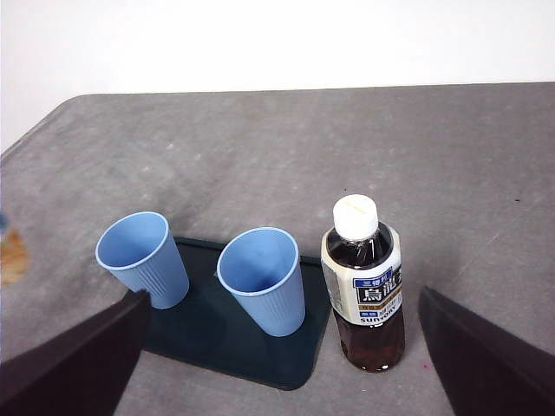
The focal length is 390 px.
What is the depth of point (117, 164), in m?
0.747
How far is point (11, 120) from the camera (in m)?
1.140
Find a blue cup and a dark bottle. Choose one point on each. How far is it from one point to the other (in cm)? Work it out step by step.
Blue cup: pixel (135, 249), depth ≈ 48.0 cm
Dark bottle: pixel (361, 249), depth ≈ 28.0 cm
Difference in the image plane ≈ 23.8 cm
Depth difference = 48.0 - 28.0 = 20.0 cm
Total distance = √(difference in the image plane² + depth difference²) = √(23.8² + 20.0²) = 31.1 cm
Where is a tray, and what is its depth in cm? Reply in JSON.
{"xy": [206, 331], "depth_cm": 45.8}
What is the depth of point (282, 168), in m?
0.643
